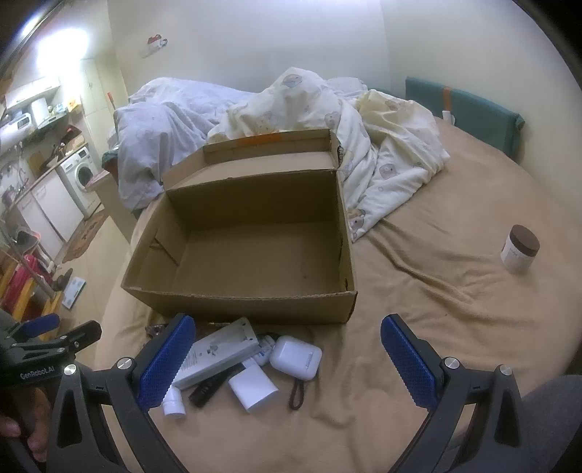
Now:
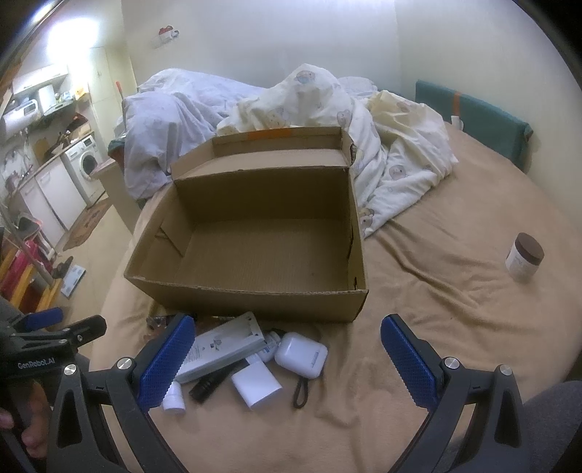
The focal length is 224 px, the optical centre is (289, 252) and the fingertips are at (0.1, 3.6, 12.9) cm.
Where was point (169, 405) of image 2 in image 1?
[170, 410]
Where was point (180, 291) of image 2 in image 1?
[176, 300]
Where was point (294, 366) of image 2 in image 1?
[289, 369]
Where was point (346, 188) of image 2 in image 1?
[335, 191]
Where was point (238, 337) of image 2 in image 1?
[233, 342]
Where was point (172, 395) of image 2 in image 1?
[173, 401]
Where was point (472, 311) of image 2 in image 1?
[467, 306]
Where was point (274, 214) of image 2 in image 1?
[266, 219]
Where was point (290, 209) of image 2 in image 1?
[281, 213]
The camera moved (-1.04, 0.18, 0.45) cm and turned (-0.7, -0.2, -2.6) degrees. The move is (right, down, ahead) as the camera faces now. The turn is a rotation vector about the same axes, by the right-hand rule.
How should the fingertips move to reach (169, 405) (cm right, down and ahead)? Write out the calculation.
Match in image 1: (170, 410)
Lens distortion: too large to triangulate
Estimated depth: about 17.7 cm
Right of the camera: about -13.2 cm
Down from the camera: about 16.8 cm
Offset = (right, down, depth) - fingertips = (-13.2, 16.8, 17.7) - (0.1, 3.6, 12.9) = (-13.3, 13.2, 4.8) cm
Would closing now pinch that exact spot? no
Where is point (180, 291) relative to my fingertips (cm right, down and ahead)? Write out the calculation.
Match in image 1: (176, 300)
Lens distortion: too large to triangulate
Estimated depth: about 22.6 cm
Right of the camera: about -12.2 cm
Down from the camera: about 4.4 cm
Offset = (right, down, depth) - fingertips = (-12.2, 4.4, 22.6) - (0.1, 3.6, 12.9) = (-12.3, 0.8, 9.7) cm
Would closing now pinch that exact spot? no
